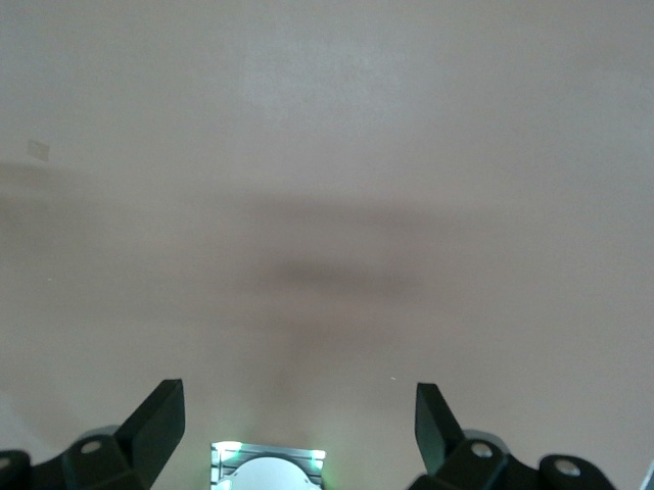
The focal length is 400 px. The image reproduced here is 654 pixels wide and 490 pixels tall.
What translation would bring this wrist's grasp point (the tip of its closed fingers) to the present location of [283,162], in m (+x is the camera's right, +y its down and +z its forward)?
(-0.053, -0.176, 0.384)

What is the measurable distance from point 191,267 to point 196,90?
9.94 inches

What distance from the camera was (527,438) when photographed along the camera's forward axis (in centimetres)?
68.1

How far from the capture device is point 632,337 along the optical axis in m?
0.622

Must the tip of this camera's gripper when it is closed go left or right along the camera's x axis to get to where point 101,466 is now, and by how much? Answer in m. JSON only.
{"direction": "left", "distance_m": 0.047}

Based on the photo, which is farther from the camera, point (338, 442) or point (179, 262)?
point (338, 442)

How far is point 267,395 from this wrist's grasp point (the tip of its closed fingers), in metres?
0.539

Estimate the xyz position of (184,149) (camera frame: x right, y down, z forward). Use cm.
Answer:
(-20.0, -13.4, 54.3)

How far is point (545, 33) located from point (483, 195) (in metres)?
0.216

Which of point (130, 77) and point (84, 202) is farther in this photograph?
point (84, 202)

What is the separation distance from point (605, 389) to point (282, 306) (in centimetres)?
55.2

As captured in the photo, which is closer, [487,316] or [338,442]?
[487,316]

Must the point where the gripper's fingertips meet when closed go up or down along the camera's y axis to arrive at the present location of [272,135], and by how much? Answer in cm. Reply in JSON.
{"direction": "up", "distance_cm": 21.1}

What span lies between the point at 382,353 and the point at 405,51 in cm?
44.3

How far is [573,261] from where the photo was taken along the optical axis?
0.587 m

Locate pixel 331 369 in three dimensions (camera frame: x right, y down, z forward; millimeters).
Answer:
(3, 199, 643)

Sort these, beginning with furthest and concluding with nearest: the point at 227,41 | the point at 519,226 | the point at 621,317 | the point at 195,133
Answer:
the point at 621,317
the point at 519,226
the point at 195,133
the point at 227,41

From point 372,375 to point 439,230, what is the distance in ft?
0.856

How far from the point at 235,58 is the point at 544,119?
1.372 ft

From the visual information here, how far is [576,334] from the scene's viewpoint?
0.622 m

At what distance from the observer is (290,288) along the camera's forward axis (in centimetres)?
60.3

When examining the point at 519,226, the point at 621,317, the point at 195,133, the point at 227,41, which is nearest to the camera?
the point at 227,41

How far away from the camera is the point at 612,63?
508 mm

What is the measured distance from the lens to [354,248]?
1.914ft

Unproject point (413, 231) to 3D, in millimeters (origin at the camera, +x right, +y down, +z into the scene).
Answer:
(122, -22, 576)

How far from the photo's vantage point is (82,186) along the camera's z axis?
1.835 ft

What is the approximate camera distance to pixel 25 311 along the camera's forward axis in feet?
2.027
